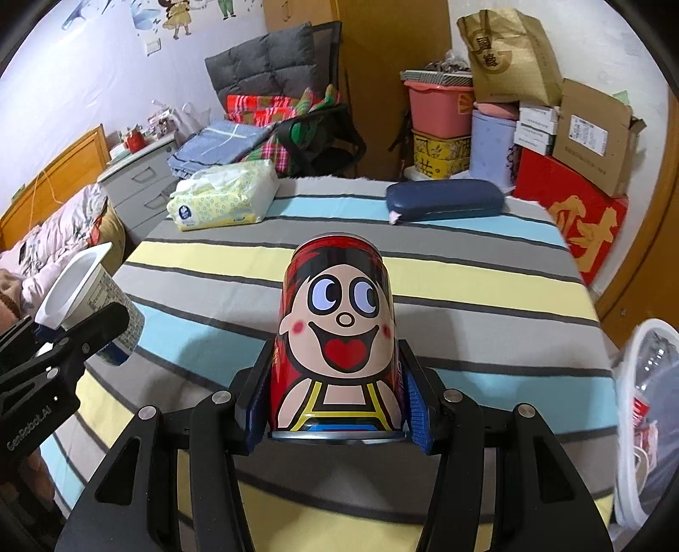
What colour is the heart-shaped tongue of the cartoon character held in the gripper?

The tongue is red.

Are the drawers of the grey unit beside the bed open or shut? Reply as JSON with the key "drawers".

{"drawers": "shut"}

How much further away from here is the striped cloth worktop at <467, 276> than the spot at pixel <399, 394>?

5 inches behind.

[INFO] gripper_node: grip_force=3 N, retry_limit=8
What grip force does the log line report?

3 N

Pick the nearer of the spot at pixel <476, 306> and the spot at pixel <393, 229>.

That's the spot at pixel <476, 306>.

which is nearer, the spot at pixel <217, 338> or the glossy red metal can at <335, 339>

The glossy red metal can at <335, 339> is the nearer one.

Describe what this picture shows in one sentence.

A black gripper holds a can with a smiling cartoon face above a striped tablecloth, in a cluttered room with a chair, a bed, drawers and stacked boxes.

